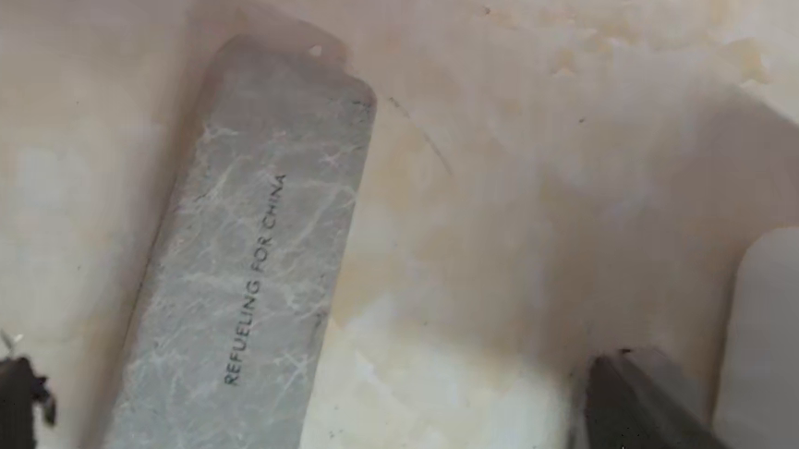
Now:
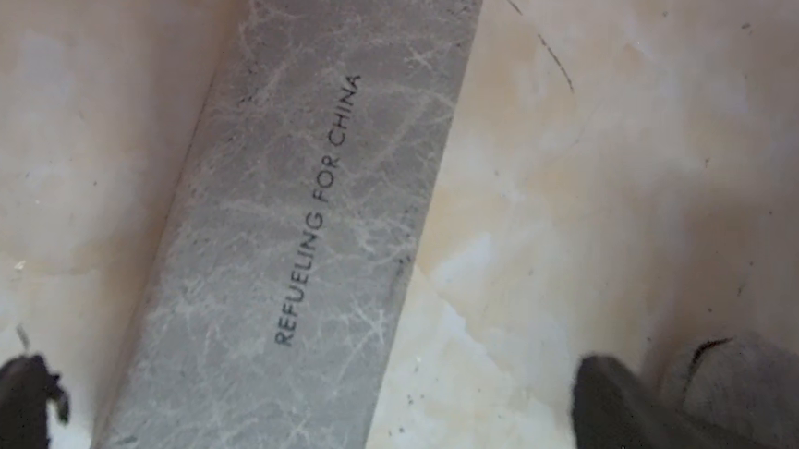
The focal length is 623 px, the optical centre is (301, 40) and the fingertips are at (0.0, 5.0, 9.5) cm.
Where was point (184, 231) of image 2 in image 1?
[155, 299]
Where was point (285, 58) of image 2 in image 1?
[230, 164]
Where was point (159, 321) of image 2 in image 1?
[136, 370]
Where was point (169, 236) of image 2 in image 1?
[143, 304]
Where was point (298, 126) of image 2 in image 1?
[240, 215]
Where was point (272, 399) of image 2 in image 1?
[223, 428]
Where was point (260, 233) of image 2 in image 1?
[212, 298]
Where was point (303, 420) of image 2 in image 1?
[246, 444]
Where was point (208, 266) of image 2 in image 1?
[173, 326]
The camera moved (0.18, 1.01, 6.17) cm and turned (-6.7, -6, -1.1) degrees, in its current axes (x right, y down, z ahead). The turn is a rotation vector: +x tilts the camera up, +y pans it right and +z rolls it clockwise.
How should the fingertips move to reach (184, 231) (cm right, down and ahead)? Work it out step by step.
Match in image 1: (155, 299)
Lens distortion: small
Without the rotation = (155, 299) rotated by (6.7, 6, 1.1) degrees = (223, 211)
Parallax in x = 223 - 184 = 39 px
Pixels from centre = 223 - 301 = -78 px
Depth = (focal length * move right - pixels from centre * move ahead) / parallax = (623 * 0.18 - (-78) * 6.17) / 39 = (112.14 - (-481.26)) / 39 = 593.4 / 39 = 15.2 cm
Right of the camera: about -2.9 cm
Down from the camera: about 4.4 cm
Offset = (right, down, depth) - fingertips = (-2.9, 4.4, 15.2) - (0.0, 5.0, 9.5) = (-2.9, -0.6, 5.7) cm
Between the fingers? no
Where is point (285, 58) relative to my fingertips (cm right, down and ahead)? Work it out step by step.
Match in image 1: (230, 164)
Lens distortion: small, but non-square pixels can throw off triangulation
Estimated depth: about 16.2 cm
Right of the camera = (x - centre x) * depth / focal length = (285 - 301) * 16.2 / 623 = -0.4 cm
Down from the camera = (y - centre y) * depth / focal length = (58 - 40) * 16.2 / 623 = 0.5 cm
Offset = (right, down, depth) - fingertips = (-0.4, 0.5, 16.2) - (0.0, 5.0, 9.5) = (-0.4, -4.5, 6.7) cm
Between the fingers? no
